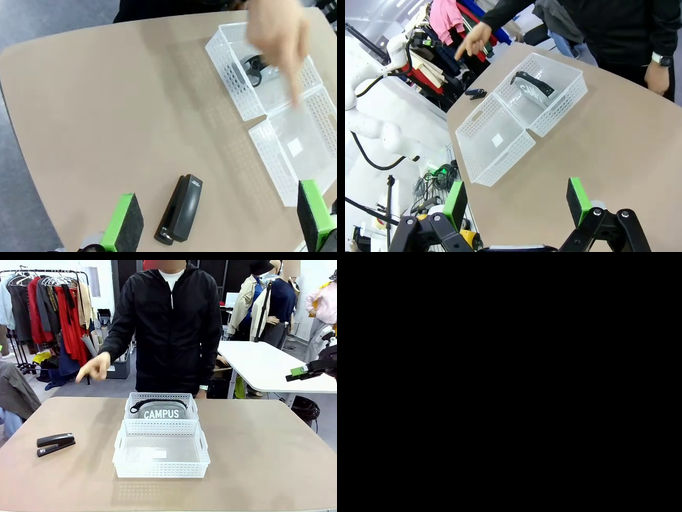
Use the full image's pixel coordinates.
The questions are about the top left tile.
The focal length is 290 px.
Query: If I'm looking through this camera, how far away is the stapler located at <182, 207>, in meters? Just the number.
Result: 0.426
